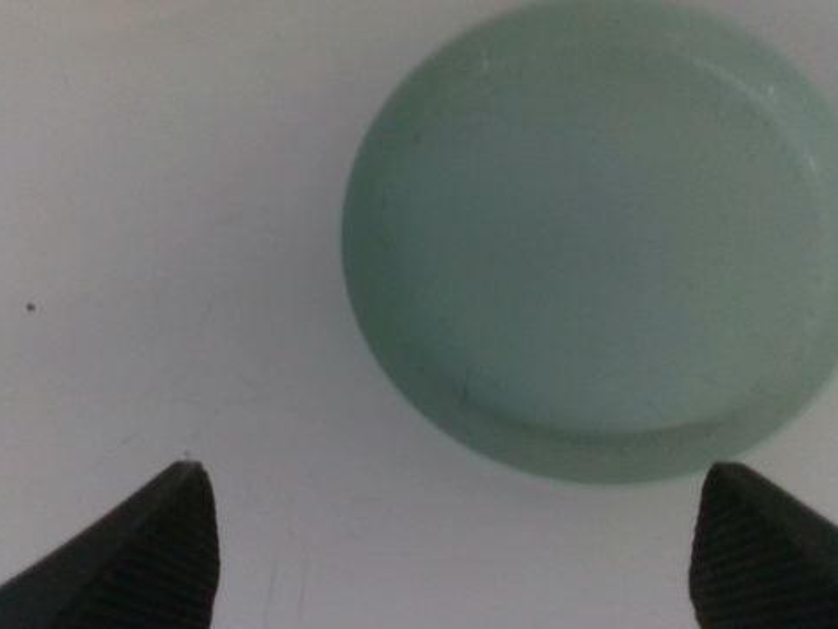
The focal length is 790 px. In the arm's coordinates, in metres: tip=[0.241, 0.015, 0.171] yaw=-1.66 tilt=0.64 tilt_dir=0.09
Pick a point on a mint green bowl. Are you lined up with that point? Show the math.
Mint green bowl: pixel (606, 236)
Spot straight below the gripper: (492, 532)
Error right in the picture: about 0.046 m
Error up in the picture: about 0.107 m
Picture right, in the arm's axes = (cos(yaw), sin(yaw)) = (cos(-1.66), sin(-1.66)) = (-0.089, -0.996)
Picture up, in the arm's axes = (-sin(yaw), cos(yaw)) = (0.996, -0.089)
Move = error right * picture right + error up * picture up = 0.046 * (-0.089, -0.996) + 0.107 * (0.996, -0.089) = (0.102, -0.055) m
Target = tip + move = (0.241, 0.015) + (0.102, -0.055) = (0.343, -0.040) m
Distance to move = sqrt(0.102^2 + (-0.055)^2) = 0.116 m
Lined up (within 0.02 m)? 0.116 >= 0.02, so no
